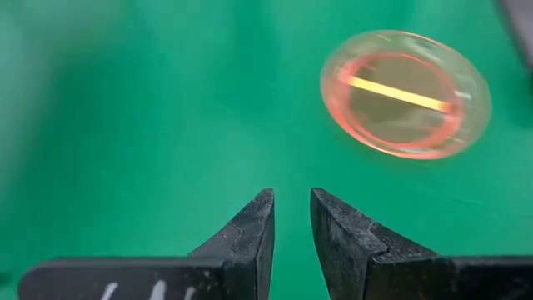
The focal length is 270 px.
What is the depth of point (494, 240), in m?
0.239
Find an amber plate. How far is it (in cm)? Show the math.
Location: (406, 94)
Edge pixels: (326, 62), (483, 127)
Apparent size = sqrt((483 - 326)^2 + (127 - 62)^2) = 170 px
True size ≈ 18.2 cm
Distance = focal length * true size / apparent size = 270 * 18.2 / 170 = 28.9 cm
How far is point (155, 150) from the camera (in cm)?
27.6
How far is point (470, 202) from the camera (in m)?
0.253
